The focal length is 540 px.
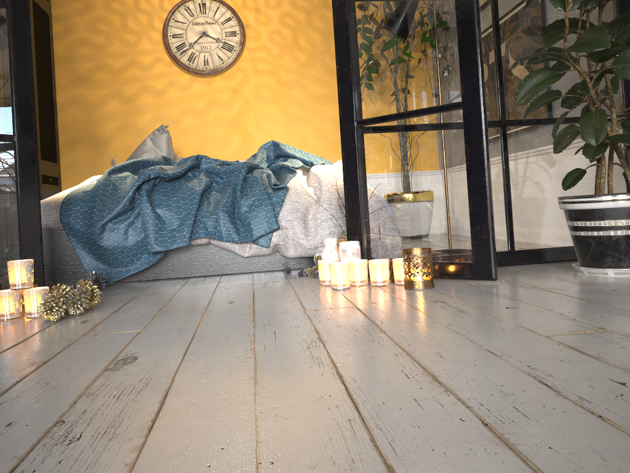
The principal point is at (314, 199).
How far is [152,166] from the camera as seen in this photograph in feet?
10.2

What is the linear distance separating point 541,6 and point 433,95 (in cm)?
84

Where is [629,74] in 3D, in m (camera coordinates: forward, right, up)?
(1.82, 1.05, 0.42)

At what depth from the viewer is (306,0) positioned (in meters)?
5.04

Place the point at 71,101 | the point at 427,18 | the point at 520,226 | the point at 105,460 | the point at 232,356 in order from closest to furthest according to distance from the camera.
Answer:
the point at 105,460 < the point at 232,356 < the point at 427,18 < the point at 520,226 < the point at 71,101

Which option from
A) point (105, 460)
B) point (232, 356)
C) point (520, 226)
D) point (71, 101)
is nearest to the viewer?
point (105, 460)

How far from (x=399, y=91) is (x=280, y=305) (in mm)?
986

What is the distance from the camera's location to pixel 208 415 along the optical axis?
85 centimetres

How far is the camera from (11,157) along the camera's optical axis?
2132mm

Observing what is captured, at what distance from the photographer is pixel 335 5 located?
7.75 feet

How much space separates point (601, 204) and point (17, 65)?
228 cm

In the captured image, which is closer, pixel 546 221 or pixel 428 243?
pixel 428 243

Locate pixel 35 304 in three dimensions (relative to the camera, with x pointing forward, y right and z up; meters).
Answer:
(1.82, -0.93, -0.35)

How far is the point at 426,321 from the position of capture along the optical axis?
141cm

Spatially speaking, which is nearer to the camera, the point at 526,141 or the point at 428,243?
the point at 428,243

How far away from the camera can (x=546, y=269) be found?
225 centimetres

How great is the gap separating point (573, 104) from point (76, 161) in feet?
13.3

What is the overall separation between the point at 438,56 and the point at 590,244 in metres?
0.90

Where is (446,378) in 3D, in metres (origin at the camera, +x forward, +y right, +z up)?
(0.95, 0.23, -0.31)

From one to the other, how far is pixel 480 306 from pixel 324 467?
1020 millimetres

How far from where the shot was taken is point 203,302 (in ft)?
6.38

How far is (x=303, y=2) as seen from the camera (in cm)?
504

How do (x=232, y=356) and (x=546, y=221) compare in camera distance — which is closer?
(x=232, y=356)
